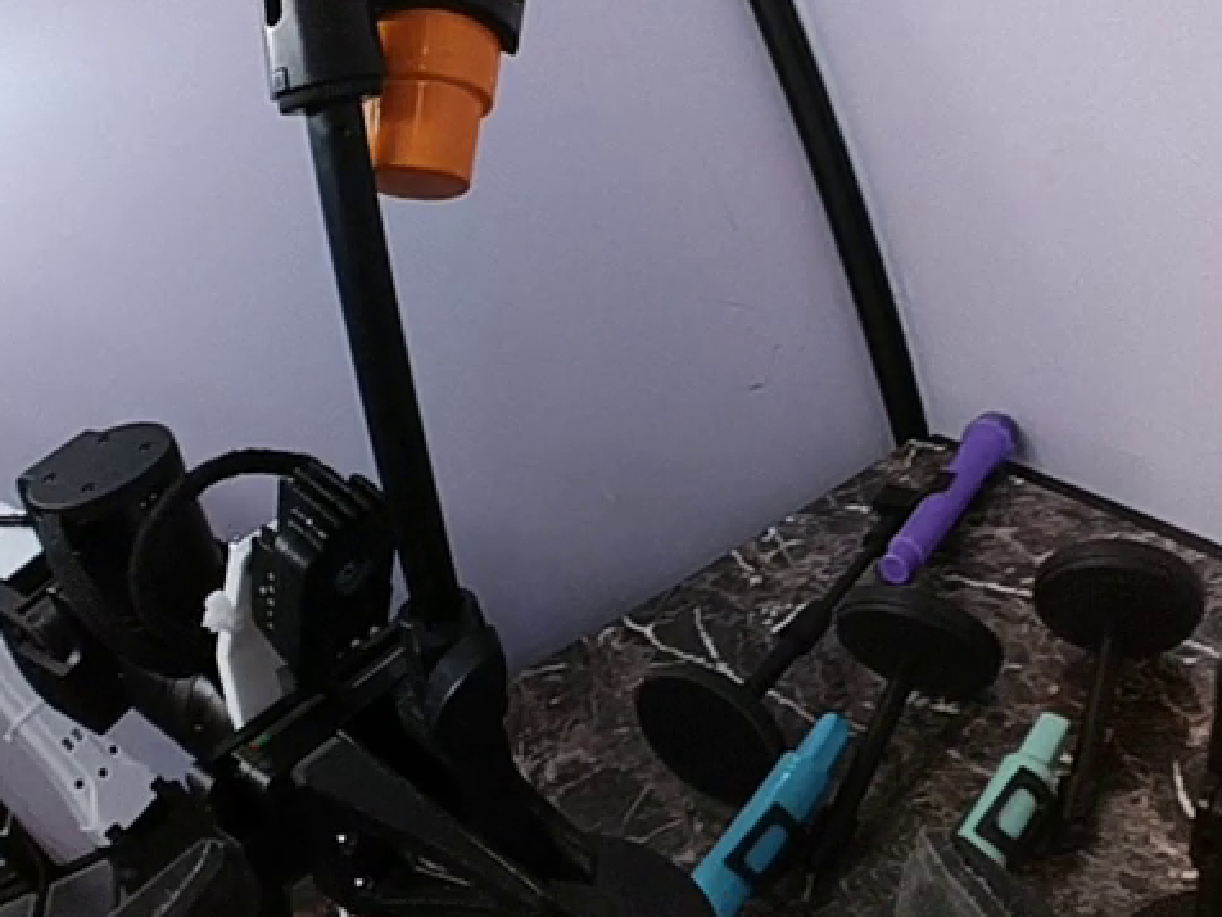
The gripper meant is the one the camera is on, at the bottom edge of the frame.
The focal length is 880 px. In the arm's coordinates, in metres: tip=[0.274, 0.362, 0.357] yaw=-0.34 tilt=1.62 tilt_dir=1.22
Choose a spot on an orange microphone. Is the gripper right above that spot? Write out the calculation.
Orange microphone: pixel (442, 55)
Going straight down, the gripper lands: below the image
Gap right in the image ~ 0.005 m
Gap up in the image ~ 0.123 m
Image right, in the arm's axes = (cos(yaw), sin(yaw)) = (cos(-0.34), sin(-0.34)) = (0.943, -0.333)
Image up, in the arm's axes = (-sin(yaw), cos(yaw)) = (0.333, 0.943)
Move = gap right * image right + gap up * image up = 0.005 * (0.943, -0.333) + 0.123 * (0.333, 0.943) = (0.046, 0.114) m
Goal = tip + move = (0.274, 0.362) + (0.046, 0.114) = (0.320, 0.476) m
Length of the move = sqrt(0.046**2 + 0.114**2) = 0.123 m
Lined up (within 0.02 m)? 0.123 >= 0.02, so no
